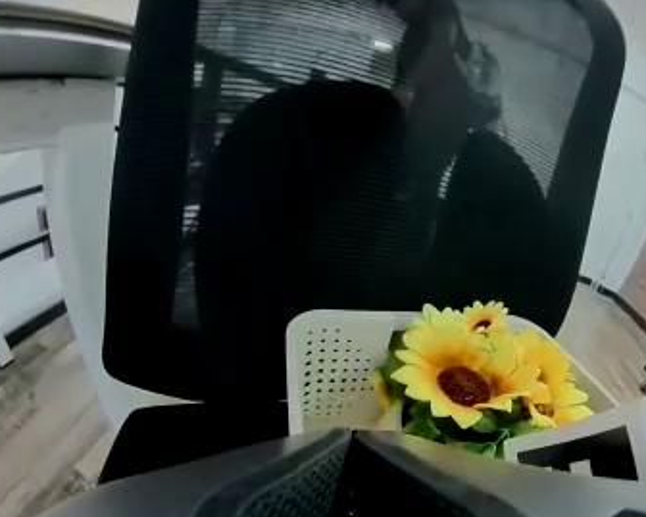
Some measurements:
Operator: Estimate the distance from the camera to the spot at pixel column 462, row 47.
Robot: approx. 0.198 meters
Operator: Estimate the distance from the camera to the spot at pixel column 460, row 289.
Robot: approx. 0.250 meters
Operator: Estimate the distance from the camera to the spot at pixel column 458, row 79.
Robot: approx. 0.206 meters
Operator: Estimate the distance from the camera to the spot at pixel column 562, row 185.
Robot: approx. 0.238 meters
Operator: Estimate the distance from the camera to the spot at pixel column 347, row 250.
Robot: approx. 0.230 meters
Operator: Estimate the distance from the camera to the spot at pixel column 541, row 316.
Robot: approx. 0.266 meters
